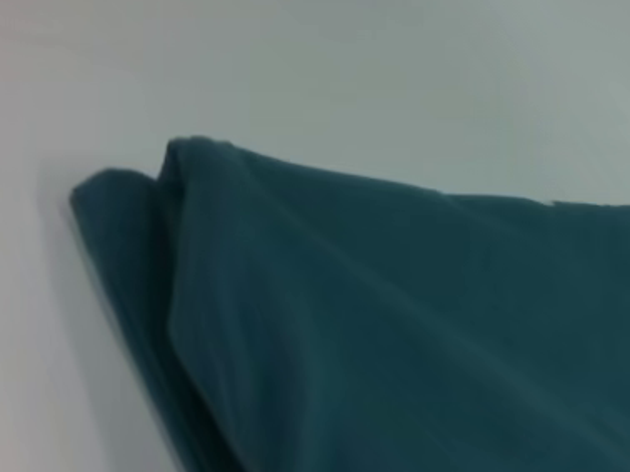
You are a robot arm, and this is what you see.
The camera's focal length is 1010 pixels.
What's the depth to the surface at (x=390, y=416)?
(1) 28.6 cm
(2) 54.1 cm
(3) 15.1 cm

1

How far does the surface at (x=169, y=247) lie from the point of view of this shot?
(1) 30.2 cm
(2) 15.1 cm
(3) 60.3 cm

1

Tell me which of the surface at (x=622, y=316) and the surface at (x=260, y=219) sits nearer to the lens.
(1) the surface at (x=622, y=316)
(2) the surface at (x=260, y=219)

2

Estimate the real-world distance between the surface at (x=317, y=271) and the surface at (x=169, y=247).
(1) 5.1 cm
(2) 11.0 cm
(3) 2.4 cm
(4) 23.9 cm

1

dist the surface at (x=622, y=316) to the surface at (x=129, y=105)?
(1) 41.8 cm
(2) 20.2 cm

2

